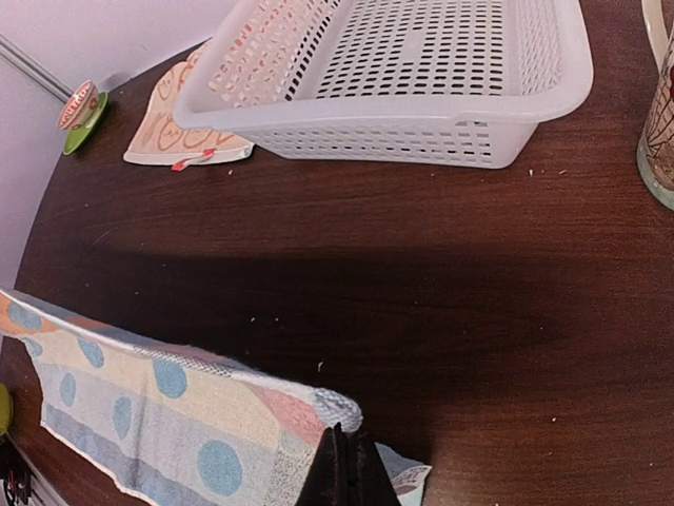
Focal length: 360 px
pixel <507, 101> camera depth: 130 mm.
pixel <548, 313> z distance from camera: 187 mm.
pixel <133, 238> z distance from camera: 362 mm.
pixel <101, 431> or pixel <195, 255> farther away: Pixel <195, 255>.
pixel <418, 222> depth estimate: 240 mm.
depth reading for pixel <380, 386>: 211 mm.
